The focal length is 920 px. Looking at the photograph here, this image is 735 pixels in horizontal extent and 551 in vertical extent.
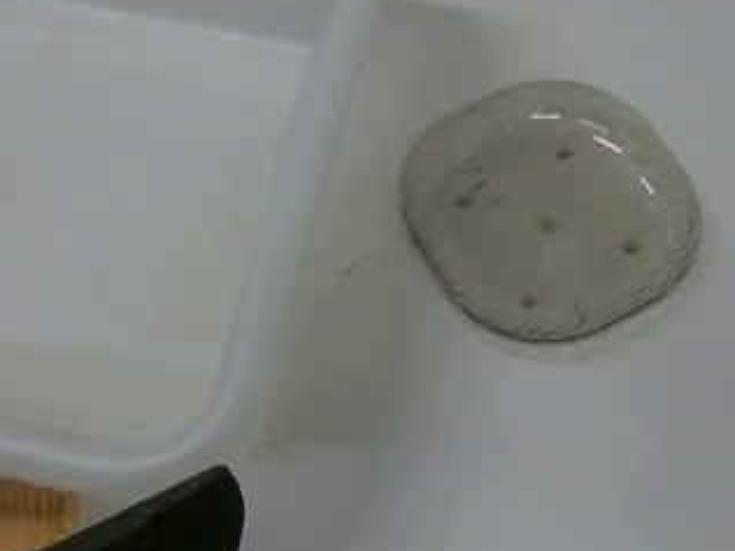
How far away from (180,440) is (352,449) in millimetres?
129

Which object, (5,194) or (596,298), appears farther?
(5,194)

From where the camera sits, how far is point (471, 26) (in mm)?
531

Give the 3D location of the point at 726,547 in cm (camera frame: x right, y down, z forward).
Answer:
(16.4, 12.5, 39.1)

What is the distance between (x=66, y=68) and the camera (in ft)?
1.76

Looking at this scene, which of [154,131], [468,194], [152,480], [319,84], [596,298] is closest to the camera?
[152,480]

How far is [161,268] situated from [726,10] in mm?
349

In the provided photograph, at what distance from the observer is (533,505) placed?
409 mm

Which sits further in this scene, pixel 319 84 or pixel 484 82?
pixel 484 82

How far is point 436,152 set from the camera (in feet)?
1.62

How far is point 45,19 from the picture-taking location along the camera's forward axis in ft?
1.81

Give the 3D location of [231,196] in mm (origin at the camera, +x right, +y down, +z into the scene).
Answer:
(-67, -39, 493)

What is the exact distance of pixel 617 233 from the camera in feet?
1.53

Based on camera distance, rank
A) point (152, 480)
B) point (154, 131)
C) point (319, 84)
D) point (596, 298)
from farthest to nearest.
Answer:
point (154, 131), point (596, 298), point (319, 84), point (152, 480)

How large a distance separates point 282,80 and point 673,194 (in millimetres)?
220

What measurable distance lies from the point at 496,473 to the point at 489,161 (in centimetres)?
16.9

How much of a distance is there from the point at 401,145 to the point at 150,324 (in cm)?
15.7

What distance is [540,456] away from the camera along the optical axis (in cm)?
41.9

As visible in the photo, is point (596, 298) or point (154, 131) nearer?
point (596, 298)

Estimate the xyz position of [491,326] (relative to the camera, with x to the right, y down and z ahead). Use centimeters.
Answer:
(6.1, 2.5, 44.9)

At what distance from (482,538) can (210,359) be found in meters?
0.16

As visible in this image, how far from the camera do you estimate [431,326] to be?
0.45 m

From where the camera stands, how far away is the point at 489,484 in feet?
1.36
